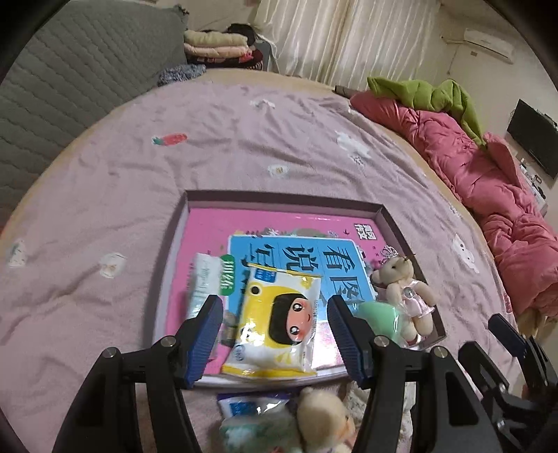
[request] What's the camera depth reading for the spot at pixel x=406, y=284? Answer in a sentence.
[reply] I'd say 216 mm.
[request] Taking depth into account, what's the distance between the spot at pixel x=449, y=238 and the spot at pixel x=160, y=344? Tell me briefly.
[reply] Approximately 505 mm.
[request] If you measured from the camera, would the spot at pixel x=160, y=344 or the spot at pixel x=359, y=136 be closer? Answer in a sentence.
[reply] That's the spot at pixel x=160, y=344.
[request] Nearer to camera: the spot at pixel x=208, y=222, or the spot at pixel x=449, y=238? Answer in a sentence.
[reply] The spot at pixel x=208, y=222 is nearer the lens.
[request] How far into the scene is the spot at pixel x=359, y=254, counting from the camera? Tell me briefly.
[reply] 276 mm from the camera.
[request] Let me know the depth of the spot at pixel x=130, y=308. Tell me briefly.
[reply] 174 mm from the camera.
